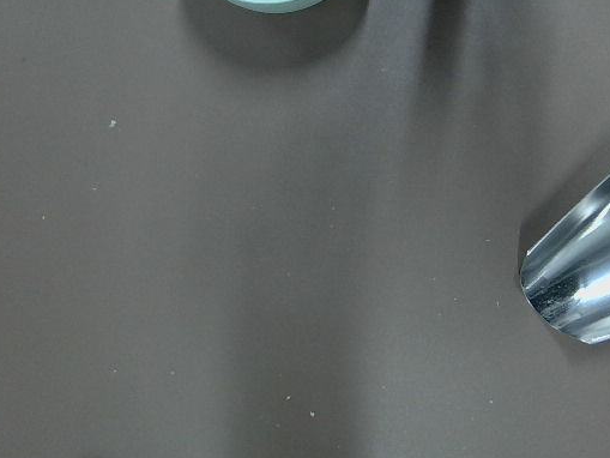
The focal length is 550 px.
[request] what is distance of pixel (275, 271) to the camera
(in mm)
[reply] 382 mm
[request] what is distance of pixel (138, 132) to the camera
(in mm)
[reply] 400 mm
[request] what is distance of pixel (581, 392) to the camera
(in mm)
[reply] 352 mm
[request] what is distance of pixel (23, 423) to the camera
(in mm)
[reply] 402 mm
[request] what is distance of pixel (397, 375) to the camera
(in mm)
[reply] 368 mm
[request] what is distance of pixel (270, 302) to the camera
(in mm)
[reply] 382 mm
